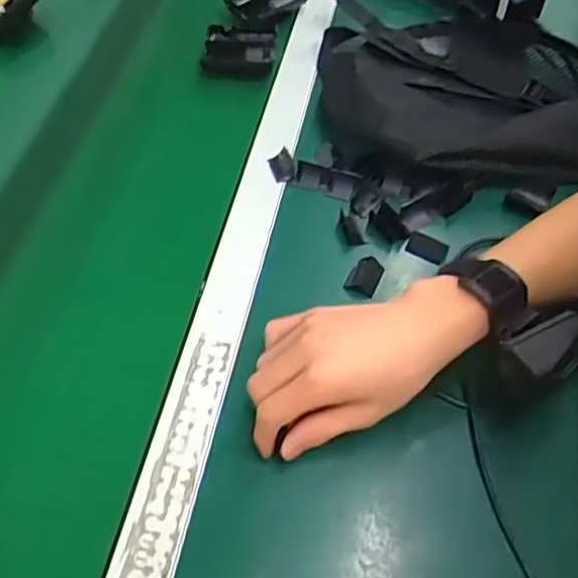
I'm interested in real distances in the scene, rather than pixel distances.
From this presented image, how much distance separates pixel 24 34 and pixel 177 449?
0.569 m

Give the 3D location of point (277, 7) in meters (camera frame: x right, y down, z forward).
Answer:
(-0.013, -0.325, 0.719)

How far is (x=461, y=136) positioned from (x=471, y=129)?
0.020m

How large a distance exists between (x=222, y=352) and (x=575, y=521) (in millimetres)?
266

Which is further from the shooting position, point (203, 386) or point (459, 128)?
point (459, 128)

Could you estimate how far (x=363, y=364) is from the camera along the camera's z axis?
0.399 metres

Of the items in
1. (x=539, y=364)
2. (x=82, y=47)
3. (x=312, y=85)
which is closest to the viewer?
(x=539, y=364)

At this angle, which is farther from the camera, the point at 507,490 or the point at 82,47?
the point at 82,47

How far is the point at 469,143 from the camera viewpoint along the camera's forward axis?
54.0 centimetres

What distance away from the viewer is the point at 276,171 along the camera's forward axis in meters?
0.586

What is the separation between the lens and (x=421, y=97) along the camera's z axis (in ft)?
2.030

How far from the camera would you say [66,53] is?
792 millimetres

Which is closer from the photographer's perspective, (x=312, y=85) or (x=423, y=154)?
(x=423, y=154)

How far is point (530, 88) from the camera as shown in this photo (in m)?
0.632

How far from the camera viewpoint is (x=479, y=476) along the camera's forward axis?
0.433 metres

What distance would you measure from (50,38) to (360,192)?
47.6 cm

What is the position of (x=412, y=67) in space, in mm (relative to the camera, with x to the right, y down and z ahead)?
(130, -234, 665)

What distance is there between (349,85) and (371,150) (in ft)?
0.219

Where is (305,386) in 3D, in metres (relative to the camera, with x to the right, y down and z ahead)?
(0.010, 0.061, 0.394)

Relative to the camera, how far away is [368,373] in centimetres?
40.1

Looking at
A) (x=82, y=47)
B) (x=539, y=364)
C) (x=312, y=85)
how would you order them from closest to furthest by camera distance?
(x=539, y=364)
(x=312, y=85)
(x=82, y=47)

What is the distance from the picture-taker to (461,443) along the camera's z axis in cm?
44.3

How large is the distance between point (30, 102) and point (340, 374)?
0.635m
